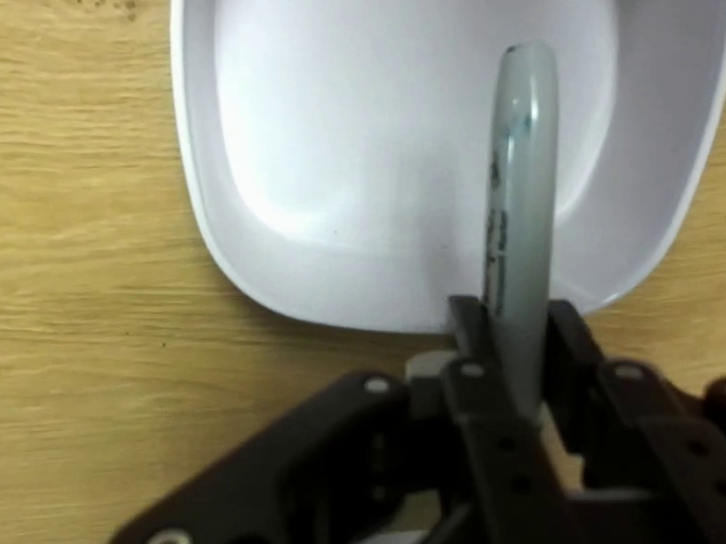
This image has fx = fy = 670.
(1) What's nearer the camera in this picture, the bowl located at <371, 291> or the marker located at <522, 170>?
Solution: the marker
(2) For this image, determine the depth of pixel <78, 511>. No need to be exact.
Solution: roughly 0.33 metres
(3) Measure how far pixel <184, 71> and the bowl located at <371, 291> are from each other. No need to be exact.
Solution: roughly 0.12 metres
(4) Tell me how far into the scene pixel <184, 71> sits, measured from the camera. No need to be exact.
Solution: roughly 0.20 metres
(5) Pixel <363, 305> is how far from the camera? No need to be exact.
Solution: roughly 0.27 metres
